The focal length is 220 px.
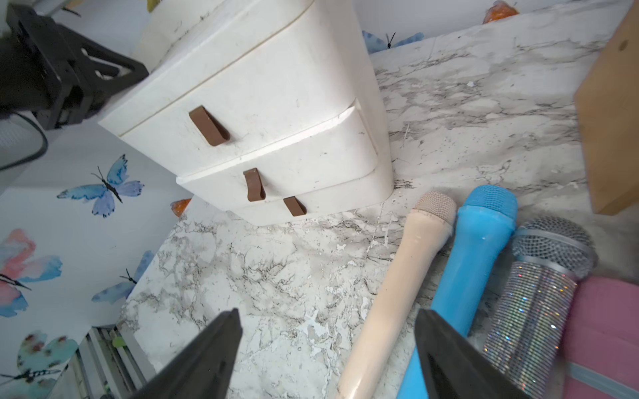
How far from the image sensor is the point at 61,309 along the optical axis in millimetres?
476

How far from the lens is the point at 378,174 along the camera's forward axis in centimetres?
28.1

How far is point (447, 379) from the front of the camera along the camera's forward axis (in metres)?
0.077

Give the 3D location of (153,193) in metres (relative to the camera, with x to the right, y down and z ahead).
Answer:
(-0.450, -0.012, 0.599)

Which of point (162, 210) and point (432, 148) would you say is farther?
point (162, 210)

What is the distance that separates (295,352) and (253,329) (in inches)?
3.07

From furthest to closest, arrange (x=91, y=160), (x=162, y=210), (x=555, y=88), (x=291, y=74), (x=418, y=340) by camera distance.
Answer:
(x=162, y=210) → (x=91, y=160) → (x=555, y=88) → (x=291, y=74) → (x=418, y=340)

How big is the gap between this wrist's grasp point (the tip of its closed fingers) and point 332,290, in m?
0.208

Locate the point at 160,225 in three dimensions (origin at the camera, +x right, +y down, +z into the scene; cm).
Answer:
(-44.3, 7.0, 61.4)

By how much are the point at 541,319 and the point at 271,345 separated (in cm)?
28.2

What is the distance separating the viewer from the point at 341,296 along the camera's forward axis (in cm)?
28.4

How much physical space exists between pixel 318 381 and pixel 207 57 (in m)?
0.317

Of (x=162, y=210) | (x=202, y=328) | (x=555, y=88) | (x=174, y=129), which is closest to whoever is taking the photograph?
(x=174, y=129)

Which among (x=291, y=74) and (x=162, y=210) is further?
(x=162, y=210)

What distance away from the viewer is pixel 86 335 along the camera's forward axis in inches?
19.98

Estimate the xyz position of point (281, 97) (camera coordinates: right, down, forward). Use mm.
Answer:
(-36, -84, 200)

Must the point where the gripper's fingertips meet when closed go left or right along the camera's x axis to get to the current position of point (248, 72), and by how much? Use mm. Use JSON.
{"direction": "left", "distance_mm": 60}

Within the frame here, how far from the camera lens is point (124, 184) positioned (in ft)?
1.806

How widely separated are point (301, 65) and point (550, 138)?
29.4 centimetres

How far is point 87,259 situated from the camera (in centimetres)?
50.4

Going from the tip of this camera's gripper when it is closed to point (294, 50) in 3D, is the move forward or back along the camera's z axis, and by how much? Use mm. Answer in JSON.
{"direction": "forward", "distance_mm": 75}

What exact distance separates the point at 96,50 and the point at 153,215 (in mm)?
489

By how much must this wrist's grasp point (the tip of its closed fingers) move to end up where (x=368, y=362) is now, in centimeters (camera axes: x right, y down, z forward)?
(4.5, 10.0, 12.3)

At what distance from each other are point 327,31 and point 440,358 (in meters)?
0.201

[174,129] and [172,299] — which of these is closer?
[174,129]

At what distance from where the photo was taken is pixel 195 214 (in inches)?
21.74

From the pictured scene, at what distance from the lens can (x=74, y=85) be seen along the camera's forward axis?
202 mm
